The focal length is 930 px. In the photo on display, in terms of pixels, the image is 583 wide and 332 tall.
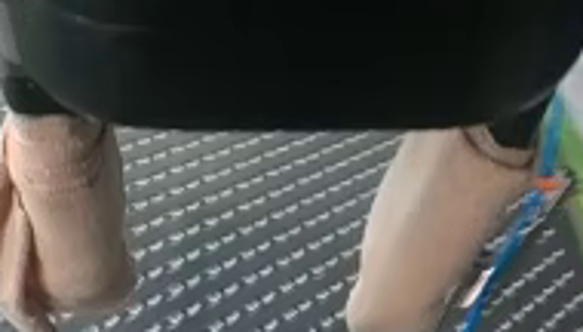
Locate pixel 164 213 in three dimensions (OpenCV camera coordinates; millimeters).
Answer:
(-69, 26, 499)

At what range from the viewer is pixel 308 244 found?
52.2cm

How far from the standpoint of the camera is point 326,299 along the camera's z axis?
0.490 meters

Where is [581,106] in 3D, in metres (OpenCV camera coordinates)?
(0.240, -0.049, 0.811)

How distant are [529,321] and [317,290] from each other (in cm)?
12.9

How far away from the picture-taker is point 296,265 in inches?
19.72

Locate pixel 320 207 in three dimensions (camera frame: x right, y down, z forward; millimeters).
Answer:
(17, 25, 554)

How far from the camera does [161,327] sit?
1.409ft

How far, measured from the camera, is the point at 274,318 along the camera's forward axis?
1.518 ft

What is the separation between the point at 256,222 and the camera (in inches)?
20.53

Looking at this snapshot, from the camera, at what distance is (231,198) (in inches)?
20.86

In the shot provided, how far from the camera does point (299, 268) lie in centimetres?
50.1

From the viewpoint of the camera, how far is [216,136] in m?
0.574

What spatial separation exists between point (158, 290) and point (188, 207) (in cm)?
7.3
